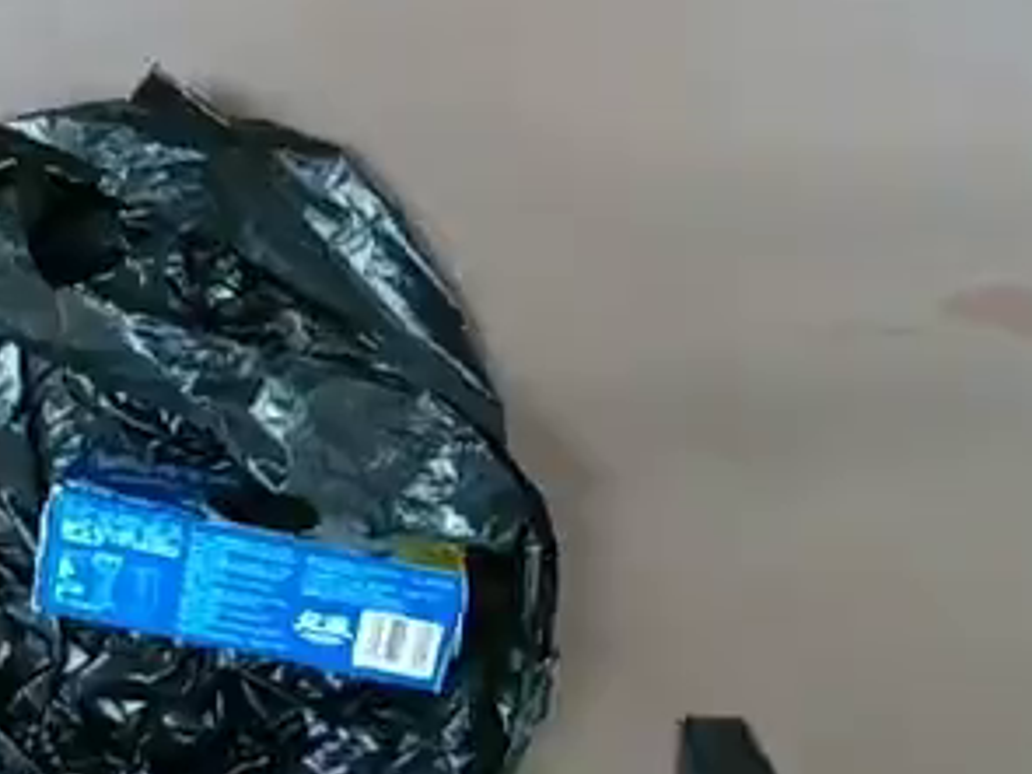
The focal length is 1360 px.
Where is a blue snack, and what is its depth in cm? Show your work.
Pixel: (250, 583)
Endpoints: (40, 548), (461, 624)
Span in the image = √((461 - 40)² + (624 - 548)²) = 428 px
Physical span ≈ 17.7 cm
Distance = focal length × physical span / span in the image = 1360 × 17.7 / 428 = 56.2 cm
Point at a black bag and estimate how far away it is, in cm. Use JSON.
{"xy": [211, 281], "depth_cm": 51.6}
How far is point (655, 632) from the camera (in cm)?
63.3
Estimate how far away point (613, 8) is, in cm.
58.0
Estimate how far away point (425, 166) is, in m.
0.592
